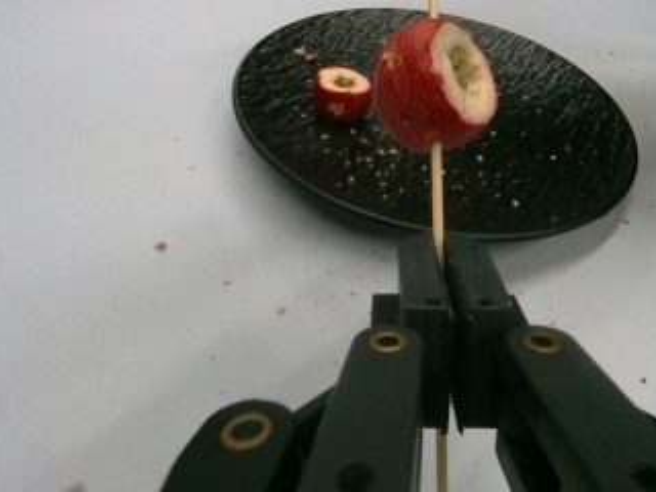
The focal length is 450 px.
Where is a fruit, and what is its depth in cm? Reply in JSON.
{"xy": [435, 91], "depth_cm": 8.1}
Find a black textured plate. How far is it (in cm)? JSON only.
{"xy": [538, 179], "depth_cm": 21.3}
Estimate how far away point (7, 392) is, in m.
0.13
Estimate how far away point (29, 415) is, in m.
0.13
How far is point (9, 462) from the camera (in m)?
0.12
